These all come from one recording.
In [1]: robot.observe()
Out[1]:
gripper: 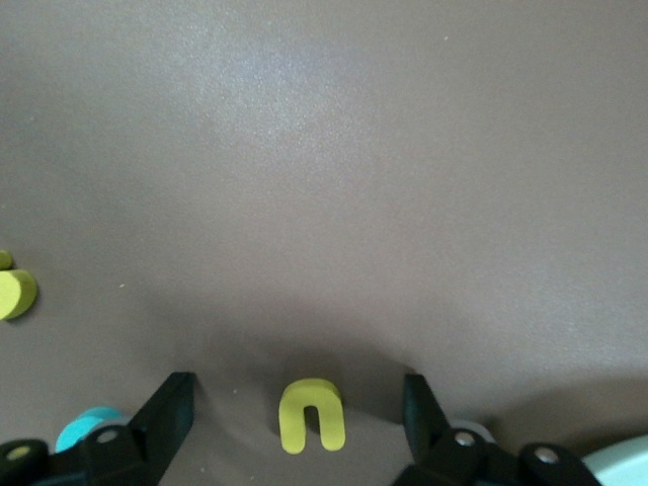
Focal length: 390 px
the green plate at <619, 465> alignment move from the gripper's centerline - 0.100 meters to the right; 0.003 meters down
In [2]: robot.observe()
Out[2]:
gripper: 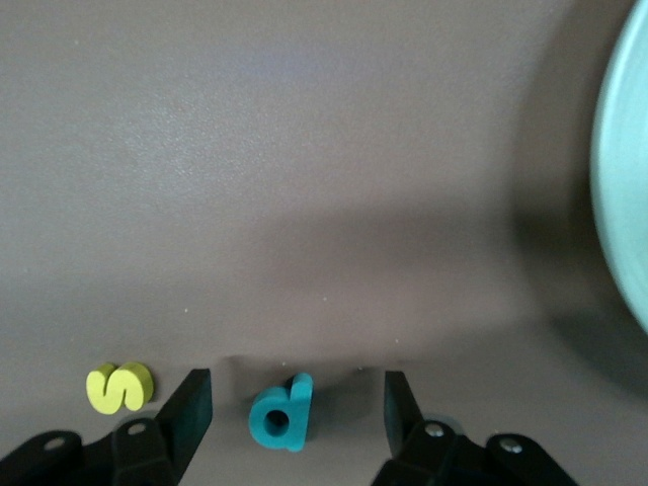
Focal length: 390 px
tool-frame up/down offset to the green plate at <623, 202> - 0.077 meters up
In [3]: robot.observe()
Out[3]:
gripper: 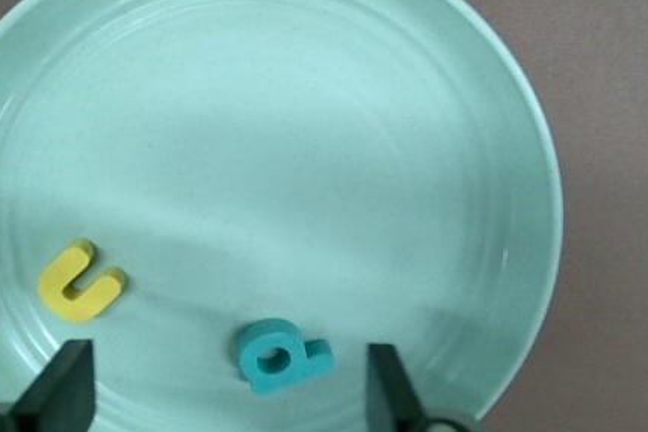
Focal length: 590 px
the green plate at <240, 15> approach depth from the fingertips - 0.028 meters
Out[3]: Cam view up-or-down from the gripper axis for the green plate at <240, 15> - Up
